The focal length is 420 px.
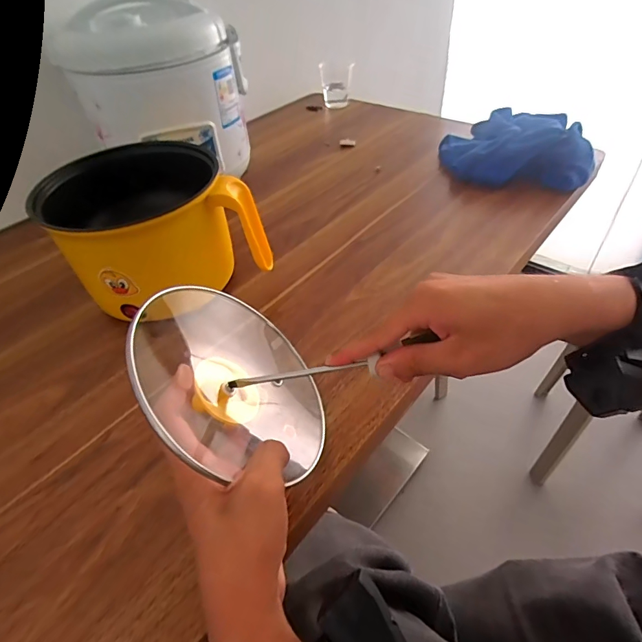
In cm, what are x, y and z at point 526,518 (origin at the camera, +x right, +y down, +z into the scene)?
(50.3, 48.2, 102.0)

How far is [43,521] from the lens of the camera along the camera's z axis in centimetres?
30.3

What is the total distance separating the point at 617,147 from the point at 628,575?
3.730ft

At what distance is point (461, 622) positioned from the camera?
37.7 centimetres

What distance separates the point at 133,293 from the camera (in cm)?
39.3

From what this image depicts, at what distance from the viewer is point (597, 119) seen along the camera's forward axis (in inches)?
41.14

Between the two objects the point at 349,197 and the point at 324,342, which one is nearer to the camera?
the point at 324,342

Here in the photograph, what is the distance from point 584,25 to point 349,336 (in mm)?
823

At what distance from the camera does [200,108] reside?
53.0 centimetres

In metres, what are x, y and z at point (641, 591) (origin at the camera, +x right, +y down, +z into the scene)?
(0.275, 0.233, 0.359)

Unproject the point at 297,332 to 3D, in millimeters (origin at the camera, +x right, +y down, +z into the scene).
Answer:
(-24, 12, 415)

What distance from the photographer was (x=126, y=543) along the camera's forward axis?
0.942ft

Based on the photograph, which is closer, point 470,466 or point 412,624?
point 412,624

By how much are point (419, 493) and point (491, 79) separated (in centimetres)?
109.2

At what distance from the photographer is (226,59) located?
21.85 inches

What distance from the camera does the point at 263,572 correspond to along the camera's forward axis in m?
0.219

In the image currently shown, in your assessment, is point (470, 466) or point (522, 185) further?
point (470, 466)

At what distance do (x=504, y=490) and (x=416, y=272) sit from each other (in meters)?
0.807

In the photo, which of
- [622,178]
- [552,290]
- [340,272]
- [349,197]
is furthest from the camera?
[622,178]

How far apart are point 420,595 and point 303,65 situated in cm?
190.6

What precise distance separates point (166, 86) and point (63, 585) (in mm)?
505

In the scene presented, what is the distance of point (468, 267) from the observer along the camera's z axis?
0.477 meters

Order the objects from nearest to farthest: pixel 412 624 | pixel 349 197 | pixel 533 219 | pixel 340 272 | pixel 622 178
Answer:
1. pixel 412 624
2. pixel 340 272
3. pixel 533 219
4. pixel 349 197
5. pixel 622 178
